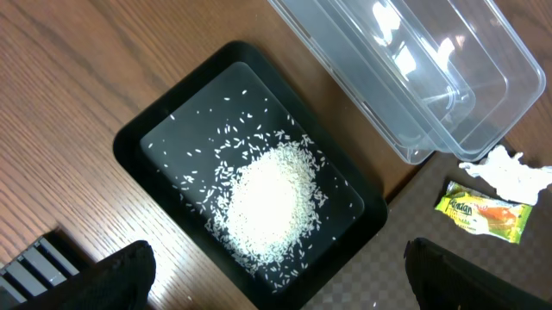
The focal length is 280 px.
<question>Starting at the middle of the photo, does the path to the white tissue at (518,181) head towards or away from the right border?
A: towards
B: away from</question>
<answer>A: towards</answer>
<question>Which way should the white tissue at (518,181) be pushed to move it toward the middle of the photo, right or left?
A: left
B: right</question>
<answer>A: left</answer>
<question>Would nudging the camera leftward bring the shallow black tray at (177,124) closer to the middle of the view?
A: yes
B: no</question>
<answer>A: yes</answer>
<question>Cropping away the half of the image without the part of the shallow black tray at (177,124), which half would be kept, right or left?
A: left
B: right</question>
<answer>A: left</answer>
